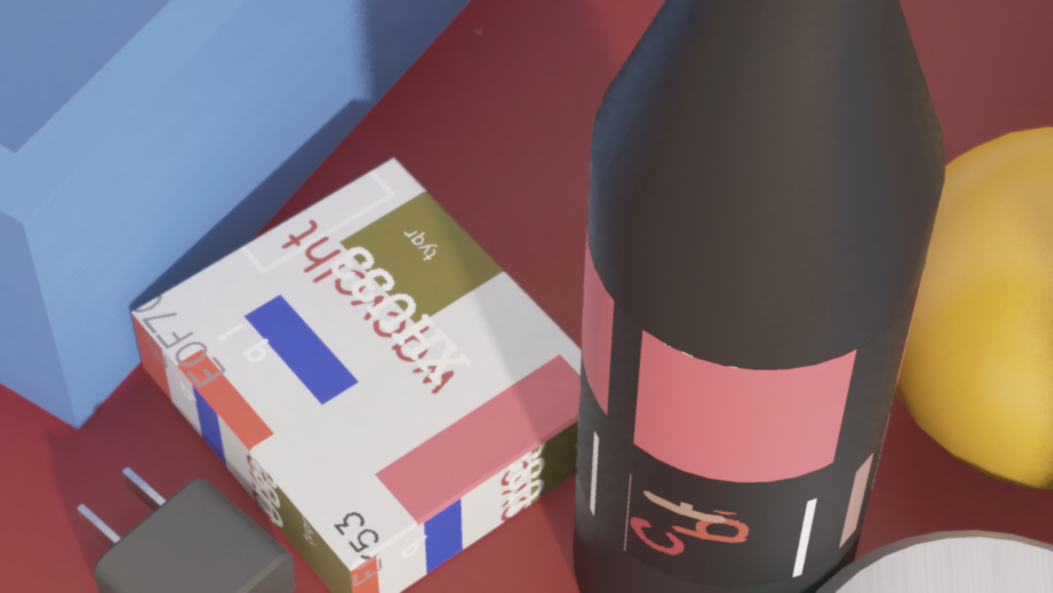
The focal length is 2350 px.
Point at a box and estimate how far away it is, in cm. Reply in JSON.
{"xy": [371, 381], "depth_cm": 50.8}
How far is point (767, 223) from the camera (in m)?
0.373
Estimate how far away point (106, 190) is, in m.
0.490
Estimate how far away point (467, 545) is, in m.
0.509
